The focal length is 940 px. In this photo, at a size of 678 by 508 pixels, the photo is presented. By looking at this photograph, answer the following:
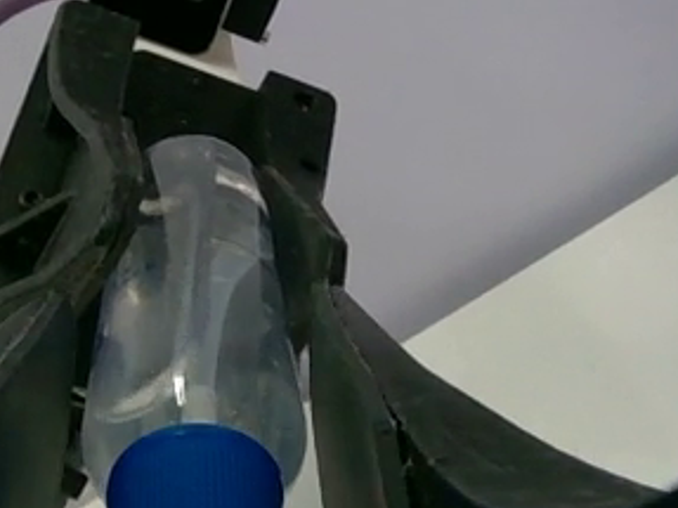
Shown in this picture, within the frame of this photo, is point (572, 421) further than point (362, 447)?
Yes

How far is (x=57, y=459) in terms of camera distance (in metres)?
0.136

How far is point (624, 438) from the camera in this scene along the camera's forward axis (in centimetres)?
52.8

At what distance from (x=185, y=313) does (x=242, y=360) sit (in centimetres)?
1.1

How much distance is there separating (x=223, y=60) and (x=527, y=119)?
42.2cm

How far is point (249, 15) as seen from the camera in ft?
0.951

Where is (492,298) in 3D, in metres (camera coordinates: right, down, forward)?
(0.108, 0.031, 0.690)

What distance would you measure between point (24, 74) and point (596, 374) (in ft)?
1.344

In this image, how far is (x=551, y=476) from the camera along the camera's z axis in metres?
0.080

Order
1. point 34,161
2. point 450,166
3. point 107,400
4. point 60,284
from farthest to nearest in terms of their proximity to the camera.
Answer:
point 450,166, point 34,161, point 60,284, point 107,400

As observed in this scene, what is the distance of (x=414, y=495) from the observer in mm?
79

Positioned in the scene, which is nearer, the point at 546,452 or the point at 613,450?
the point at 546,452

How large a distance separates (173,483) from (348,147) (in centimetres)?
57.0

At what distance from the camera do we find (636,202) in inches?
26.89

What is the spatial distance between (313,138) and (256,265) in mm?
110

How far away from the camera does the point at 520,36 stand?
2.128ft

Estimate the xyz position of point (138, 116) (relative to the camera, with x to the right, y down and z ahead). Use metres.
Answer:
(-0.055, -0.038, 0.250)

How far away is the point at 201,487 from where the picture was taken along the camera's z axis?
0.108 m

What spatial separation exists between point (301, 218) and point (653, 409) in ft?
1.338

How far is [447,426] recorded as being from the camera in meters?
0.094

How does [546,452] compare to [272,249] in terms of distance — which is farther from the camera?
[272,249]

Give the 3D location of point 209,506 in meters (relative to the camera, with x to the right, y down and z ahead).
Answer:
(-0.015, 0.028, 0.107)

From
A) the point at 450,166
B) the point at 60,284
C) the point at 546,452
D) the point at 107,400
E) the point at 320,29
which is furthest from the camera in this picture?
the point at 450,166
